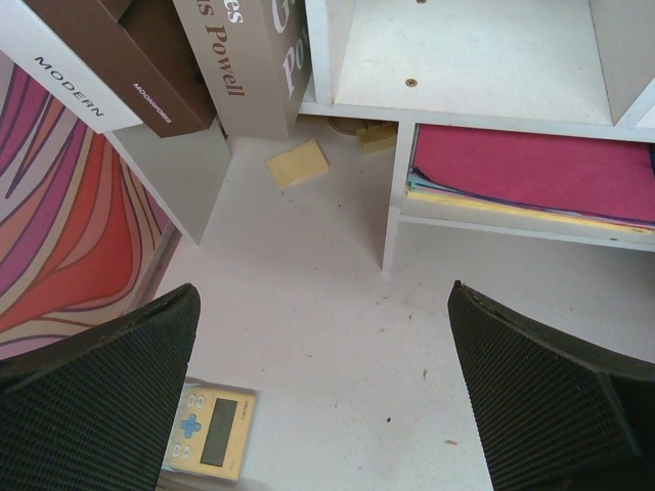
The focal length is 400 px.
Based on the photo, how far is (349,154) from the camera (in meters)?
0.564

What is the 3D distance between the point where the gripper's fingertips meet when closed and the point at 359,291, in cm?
32.1

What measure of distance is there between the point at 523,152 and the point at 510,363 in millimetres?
325

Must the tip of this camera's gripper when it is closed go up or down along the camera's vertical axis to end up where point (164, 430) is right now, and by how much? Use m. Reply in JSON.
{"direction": "down", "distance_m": 0.036}

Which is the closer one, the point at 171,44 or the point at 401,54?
the point at 171,44

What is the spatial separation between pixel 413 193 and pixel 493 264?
0.547 feet

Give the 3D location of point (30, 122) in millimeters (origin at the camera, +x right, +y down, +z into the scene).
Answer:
(-266, -110, 355)

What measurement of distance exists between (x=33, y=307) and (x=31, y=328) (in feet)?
0.072

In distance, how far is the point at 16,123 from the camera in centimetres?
34.4

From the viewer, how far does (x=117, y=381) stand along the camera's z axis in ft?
0.297

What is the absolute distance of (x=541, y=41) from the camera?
281 mm

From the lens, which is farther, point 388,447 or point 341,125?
point 341,125

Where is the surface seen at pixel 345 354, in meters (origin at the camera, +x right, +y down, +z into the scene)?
(0.019, 0.117, 0.432)

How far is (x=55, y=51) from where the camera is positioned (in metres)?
0.208

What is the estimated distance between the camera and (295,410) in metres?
0.408

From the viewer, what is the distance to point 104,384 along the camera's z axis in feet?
0.280

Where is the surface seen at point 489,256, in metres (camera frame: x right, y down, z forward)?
(0.192, 0.013, 0.474)

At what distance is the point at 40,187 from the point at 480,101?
39.2 cm

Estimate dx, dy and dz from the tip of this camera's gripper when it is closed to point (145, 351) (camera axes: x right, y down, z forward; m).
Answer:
(-0.046, 0.010, -0.045)

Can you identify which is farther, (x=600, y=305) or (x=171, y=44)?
(x=600, y=305)

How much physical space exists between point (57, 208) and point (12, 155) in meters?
0.068

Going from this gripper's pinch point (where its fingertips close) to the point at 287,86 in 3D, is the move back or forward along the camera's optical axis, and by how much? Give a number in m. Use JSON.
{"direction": "forward", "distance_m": 0.092}

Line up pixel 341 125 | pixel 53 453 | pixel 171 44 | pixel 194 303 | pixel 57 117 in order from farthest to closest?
pixel 341 125, pixel 57 117, pixel 171 44, pixel 194 303, pixel 53 453

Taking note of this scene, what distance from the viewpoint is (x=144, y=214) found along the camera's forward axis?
1.746 ft

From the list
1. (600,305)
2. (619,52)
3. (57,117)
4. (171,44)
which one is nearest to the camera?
(171,44)

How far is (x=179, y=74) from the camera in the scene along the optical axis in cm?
22.8

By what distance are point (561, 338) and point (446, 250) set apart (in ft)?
1.311
